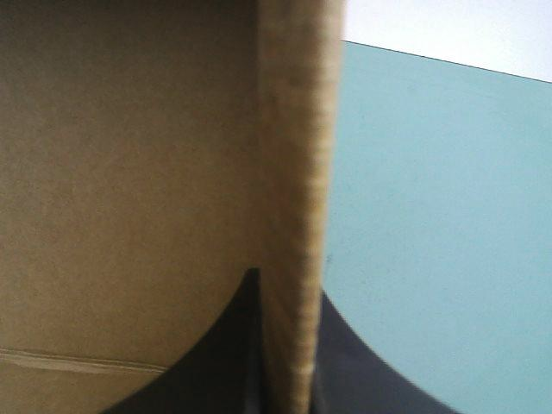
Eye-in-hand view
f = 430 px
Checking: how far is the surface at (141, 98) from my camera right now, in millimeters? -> The camera is 153 mm from the surface at (141, 98).
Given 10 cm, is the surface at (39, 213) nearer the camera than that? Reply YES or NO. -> NO.
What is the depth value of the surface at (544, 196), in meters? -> Approximately 0.549 m.
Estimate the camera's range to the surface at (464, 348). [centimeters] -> Looks like 45.5 cm.
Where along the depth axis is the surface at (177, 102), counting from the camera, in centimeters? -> 15.2 cm from the camera.
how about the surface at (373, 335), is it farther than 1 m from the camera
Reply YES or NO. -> NO.
